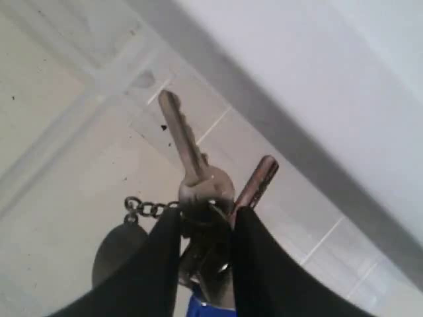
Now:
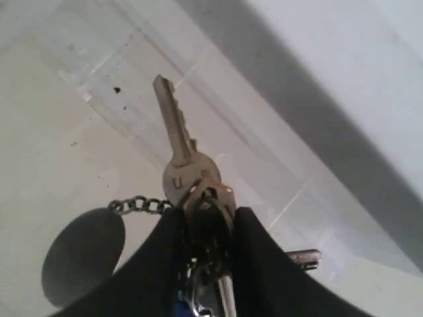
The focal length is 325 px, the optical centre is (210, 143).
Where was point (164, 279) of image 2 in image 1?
on the gripper
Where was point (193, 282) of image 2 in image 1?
moved
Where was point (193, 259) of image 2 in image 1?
moved
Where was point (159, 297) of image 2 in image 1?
on the gripper
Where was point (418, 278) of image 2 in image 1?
out of view
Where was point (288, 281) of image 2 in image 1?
on the gripper
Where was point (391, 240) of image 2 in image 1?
out of view
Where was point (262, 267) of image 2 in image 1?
on the gripper
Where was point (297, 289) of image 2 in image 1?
on the gripper
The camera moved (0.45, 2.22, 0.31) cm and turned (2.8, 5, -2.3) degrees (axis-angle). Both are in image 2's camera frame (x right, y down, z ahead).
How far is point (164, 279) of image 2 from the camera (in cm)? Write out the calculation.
In image 1: it moves with the camera, so can't triangulate
Estimated depth ≈ 7.3 cm
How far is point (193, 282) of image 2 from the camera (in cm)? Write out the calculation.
In image 1: it moved, so can't triangulate
Estimated depth ≈ 10.3 cm
